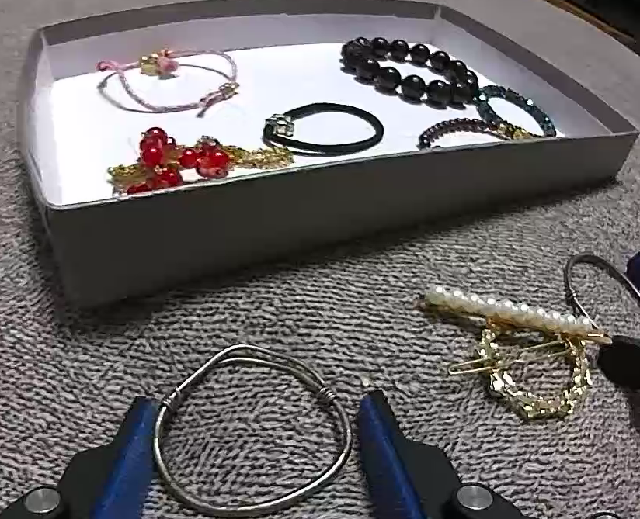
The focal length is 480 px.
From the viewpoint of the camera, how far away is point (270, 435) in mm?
106

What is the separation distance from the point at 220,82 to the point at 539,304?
0.628ft

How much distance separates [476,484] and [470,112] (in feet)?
0.778

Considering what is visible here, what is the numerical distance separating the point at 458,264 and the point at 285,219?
0.211 ft

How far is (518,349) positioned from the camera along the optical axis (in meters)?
0.137

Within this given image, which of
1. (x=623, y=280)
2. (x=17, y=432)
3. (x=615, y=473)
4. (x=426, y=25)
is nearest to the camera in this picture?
(x=17, y=432)

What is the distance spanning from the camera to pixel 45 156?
15.0 cm

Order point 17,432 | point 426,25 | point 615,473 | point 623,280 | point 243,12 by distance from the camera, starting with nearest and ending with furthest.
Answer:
point 17,432
point 615,473
point 623,280
point 243,12
point 426,25

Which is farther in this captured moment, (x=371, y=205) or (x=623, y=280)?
(x=623, y=280)

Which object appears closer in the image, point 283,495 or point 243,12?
point 283,495

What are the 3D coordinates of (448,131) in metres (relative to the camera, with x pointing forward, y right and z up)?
(0.240, 0.068, 0.067)

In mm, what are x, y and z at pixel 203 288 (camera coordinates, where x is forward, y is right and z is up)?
(135, -33, -8)

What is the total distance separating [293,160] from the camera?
0.639 ft

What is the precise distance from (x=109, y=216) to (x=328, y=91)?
6.88 inches

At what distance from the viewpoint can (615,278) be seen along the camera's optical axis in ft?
0.571

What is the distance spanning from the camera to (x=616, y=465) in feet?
0.380

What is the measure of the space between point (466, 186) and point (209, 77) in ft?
0.508

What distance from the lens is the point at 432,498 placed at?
0.078 m

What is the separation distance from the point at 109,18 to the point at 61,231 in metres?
0.189

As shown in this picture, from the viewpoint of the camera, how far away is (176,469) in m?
0.095

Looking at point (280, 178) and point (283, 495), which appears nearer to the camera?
point (283, 495)

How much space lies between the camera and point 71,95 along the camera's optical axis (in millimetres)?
218

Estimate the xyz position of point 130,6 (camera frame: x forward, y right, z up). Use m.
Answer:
(0.340, -0.151, 0.217)
